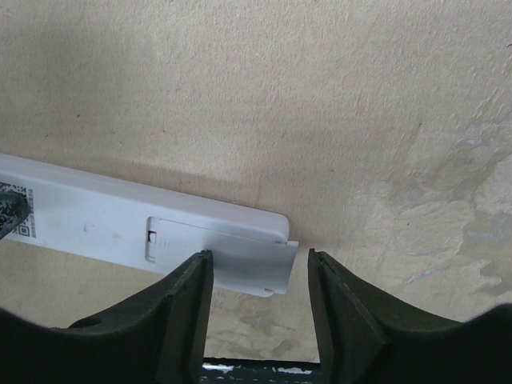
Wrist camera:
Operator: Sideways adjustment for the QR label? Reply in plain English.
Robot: Roughly 11.0 centimetres to the left.
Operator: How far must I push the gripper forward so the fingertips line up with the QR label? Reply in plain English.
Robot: The QR label is 2.3 centimetres ahead.
